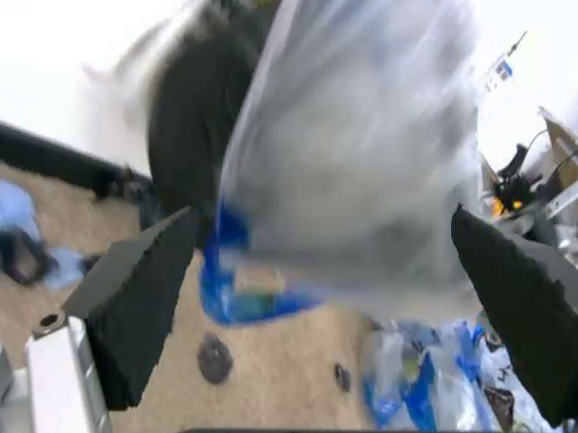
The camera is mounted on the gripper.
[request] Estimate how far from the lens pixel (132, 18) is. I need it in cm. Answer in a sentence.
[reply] The estimated depth of pixel (132, 18) from the camera is 39.4 centimeters.
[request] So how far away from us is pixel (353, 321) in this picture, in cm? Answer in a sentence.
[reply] Pixel (353, 321) is at a depth of 86.8 centimeters.
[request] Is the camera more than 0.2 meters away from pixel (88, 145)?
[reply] yes
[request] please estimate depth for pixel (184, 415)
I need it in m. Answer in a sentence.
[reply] Pixel (184, 415) appears at a camera distance of 0.447 meters.
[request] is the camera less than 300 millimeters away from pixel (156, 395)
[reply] no
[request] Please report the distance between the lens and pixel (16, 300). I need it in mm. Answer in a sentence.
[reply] Looking through the camera, pixel (16, 300) is about 379 millimeters away.
